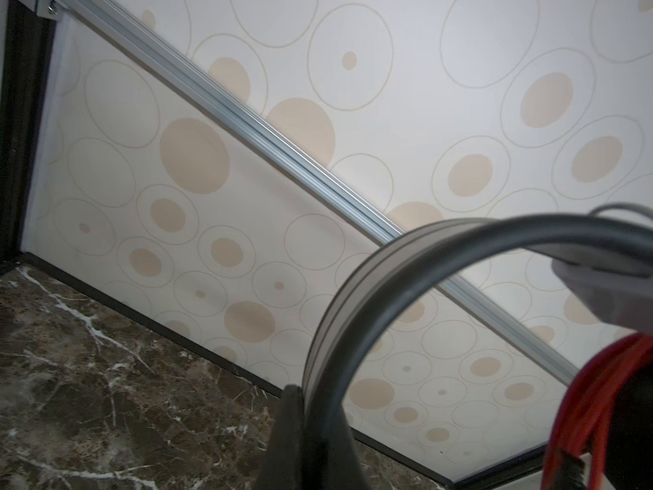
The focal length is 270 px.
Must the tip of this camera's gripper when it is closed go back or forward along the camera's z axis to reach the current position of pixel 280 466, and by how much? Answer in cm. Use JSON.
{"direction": "back", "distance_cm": 3.6}

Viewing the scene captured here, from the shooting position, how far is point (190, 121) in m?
0.376

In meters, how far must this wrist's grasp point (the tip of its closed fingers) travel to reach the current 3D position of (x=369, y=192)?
0.359

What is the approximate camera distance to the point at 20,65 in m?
0.310

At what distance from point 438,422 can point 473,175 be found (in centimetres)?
58.1

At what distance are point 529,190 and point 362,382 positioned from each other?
1.564ft

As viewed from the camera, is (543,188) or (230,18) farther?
(543,188)

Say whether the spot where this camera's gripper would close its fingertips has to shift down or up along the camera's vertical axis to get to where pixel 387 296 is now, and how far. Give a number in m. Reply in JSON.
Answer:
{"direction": "up", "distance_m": 0.040}

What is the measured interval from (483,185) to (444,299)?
8.04 inches

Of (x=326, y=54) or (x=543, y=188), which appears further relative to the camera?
(x=543, y=188)

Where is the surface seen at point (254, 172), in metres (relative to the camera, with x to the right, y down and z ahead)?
(-0.112, -0.104, 0.410)

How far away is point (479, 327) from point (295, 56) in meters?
0.542

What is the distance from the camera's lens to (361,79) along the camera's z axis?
13.87 inches

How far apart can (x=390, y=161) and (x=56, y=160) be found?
0.513 m

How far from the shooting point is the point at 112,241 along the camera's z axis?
0.465m

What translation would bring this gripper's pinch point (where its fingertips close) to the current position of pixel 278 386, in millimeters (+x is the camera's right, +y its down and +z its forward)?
(-108, 259, 544)

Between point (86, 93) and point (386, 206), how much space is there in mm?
455

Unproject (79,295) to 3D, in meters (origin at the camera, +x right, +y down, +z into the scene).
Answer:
(-0.445, 0.084, 0.460)

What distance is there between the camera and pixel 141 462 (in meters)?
0.375

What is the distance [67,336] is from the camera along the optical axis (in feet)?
1.350

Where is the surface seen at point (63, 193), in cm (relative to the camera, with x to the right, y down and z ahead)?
(-43.7, -8.0, 42.2)

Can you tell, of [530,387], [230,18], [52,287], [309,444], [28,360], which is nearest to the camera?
[309,444]

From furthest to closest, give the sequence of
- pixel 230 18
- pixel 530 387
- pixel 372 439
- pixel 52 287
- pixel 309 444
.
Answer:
pixel 372 439, pixel 530 387, pixel 52 287, pixel 230 18, pixel 309 444

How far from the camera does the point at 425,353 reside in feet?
1.936

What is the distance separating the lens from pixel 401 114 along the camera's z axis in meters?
0.372

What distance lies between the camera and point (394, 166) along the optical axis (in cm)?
40.4

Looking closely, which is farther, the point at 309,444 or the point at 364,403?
the point at 364,403
